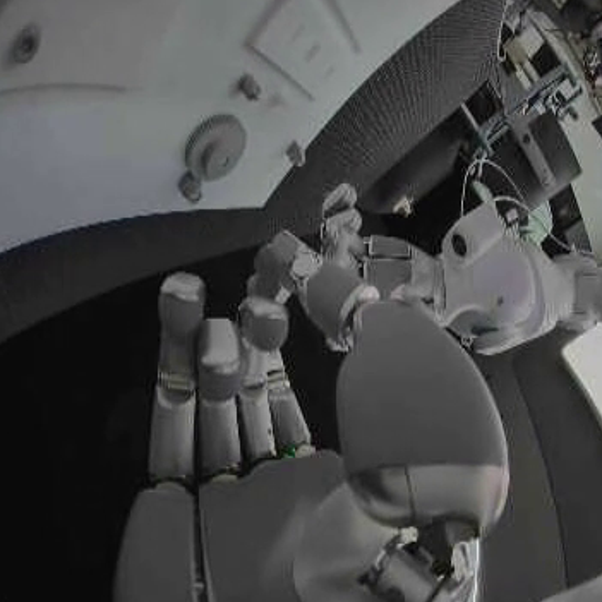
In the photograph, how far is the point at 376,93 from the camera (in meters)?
0.277

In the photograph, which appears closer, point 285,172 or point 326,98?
point 326,98

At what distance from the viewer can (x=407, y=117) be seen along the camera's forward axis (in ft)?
1.285

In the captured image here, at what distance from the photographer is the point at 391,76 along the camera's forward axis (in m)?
0.255

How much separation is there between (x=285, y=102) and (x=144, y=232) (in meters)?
0.191

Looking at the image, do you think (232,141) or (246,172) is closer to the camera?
(232,141)

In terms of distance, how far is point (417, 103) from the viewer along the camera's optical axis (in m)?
0.357

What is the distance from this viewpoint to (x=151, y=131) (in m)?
0.142

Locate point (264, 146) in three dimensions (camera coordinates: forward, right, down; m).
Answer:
(0.251, -0.044, -0.146)

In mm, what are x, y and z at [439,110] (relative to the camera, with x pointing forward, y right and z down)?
(433, 330, -381)

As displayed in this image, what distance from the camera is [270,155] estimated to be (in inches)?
10.70

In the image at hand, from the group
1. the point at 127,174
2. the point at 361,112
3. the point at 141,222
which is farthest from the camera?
the point at 361,112

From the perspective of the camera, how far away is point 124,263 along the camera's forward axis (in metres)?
0.238

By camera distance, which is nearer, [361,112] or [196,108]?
[196,108]

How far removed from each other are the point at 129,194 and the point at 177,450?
18.9cm

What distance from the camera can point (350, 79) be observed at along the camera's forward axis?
0.225 m

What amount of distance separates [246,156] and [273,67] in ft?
0.315

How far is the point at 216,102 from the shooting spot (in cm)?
16.1

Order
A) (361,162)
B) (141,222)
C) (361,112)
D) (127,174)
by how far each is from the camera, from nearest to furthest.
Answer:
(127,174) → (141,222) → (361,112) → (361,162)

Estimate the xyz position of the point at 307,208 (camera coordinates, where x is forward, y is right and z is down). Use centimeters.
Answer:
(52.3, 1.5, -17.3)

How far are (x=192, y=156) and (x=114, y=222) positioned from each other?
9.5 cm

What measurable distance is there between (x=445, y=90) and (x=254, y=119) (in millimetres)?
426

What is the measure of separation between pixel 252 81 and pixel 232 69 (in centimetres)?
1.9
